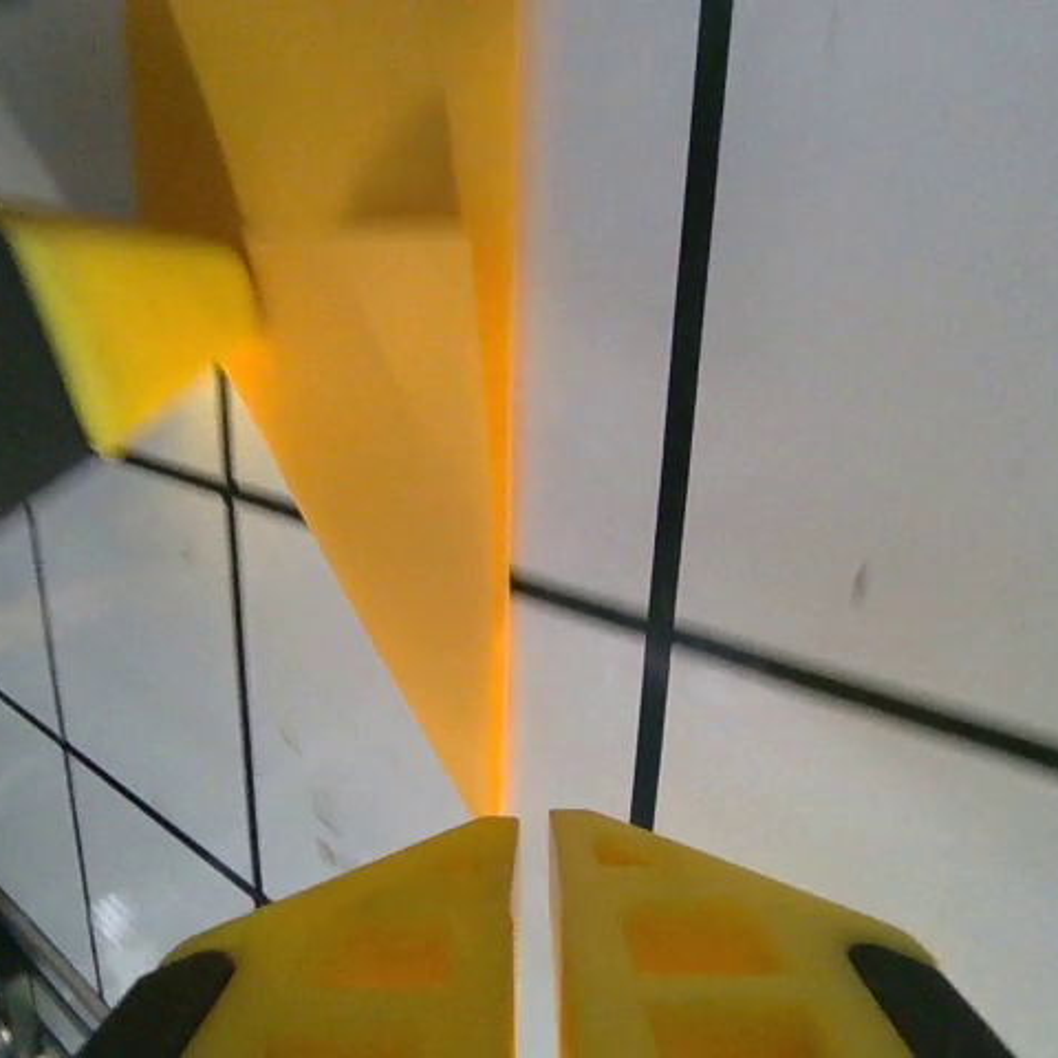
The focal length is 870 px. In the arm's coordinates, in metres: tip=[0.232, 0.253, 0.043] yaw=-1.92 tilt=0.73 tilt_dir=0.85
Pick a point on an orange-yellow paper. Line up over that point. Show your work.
Orange-yellow paper: pixel (344, 131)
Spot straight below the gripper: (689, 748)
Offset right in the image ≈ -0.059 m
Offset up in the image ≈ 0.087 m
Image right, in the arm's axes = (cos(yaw), sin(yaw)) = (cos(-1.92), sin(-1.92)) = (-0.342, -0.940)
Image up, in the arm's axes = (-sin(yaw), cos(yaw)) = (0.940, -0.342)
Move = offset right · image right + offset up · image up = -0.059 · (-0.342, -0.940) + 0.087 · (0.940, -0.342) = (0.102, 0.026) m
Target = tip + move = (0.232, 0.253) + (0.102, 0.026) = (0.334, 0.279) m
Distance to move = √(0.102² + 0.026²) = 0.105 m
Lined up before the move (within 0.02 m)? 0.105 ≥ 0.02, so no
